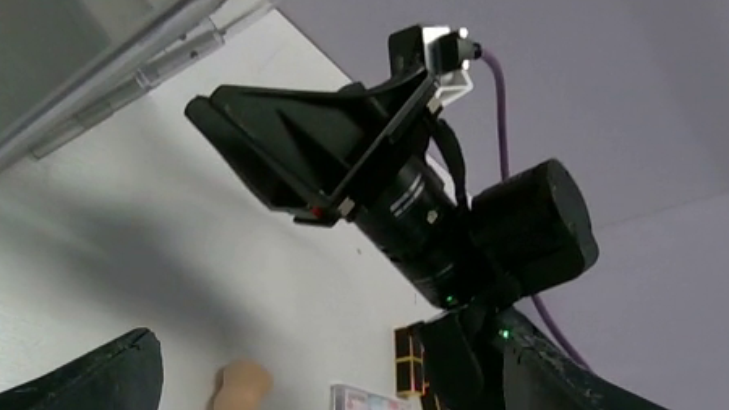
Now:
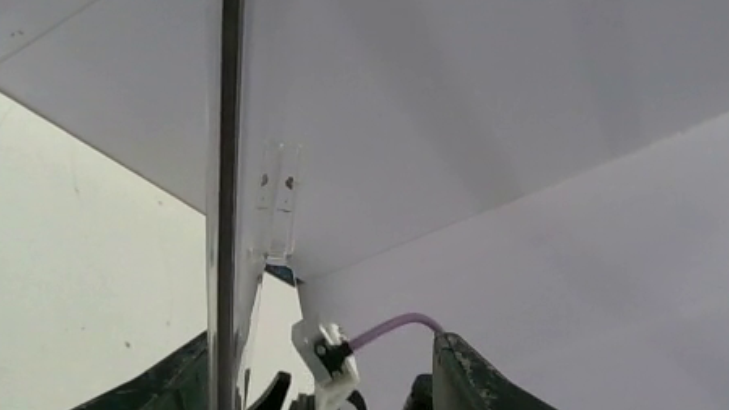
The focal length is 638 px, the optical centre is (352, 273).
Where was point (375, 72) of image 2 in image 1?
[629, 21]
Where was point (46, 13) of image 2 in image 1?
out of view
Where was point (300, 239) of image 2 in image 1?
hidden
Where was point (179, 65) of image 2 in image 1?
[440, 3]
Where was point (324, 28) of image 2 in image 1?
out of view
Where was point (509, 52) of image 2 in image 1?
out of view
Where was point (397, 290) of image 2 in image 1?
[614, 267]
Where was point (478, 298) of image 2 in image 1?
[705, 283]
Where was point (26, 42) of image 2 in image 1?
out of view
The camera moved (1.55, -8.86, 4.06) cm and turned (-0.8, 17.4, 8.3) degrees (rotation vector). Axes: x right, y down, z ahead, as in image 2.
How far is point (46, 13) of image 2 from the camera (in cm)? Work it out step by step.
Match in image 1: out of view, so can't triangulate
Depth by eye ≈ 52.9 cm
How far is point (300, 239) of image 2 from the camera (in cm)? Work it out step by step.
Match in image 1: hidden, so can't triangulate
Depth by eye ≈ 95.7 cm
